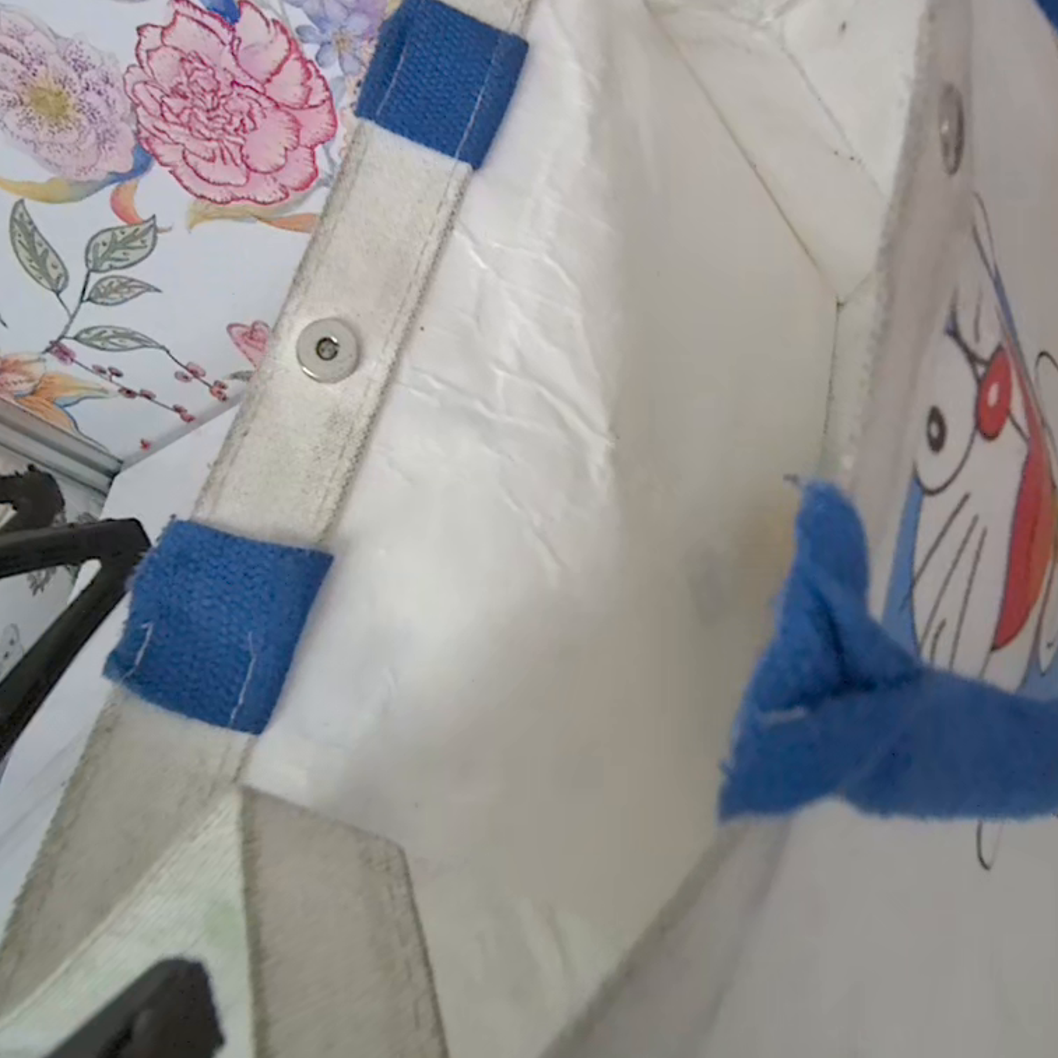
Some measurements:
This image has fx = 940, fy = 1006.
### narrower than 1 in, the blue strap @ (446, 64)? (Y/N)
N

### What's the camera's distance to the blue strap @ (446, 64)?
approximately 0.248 m

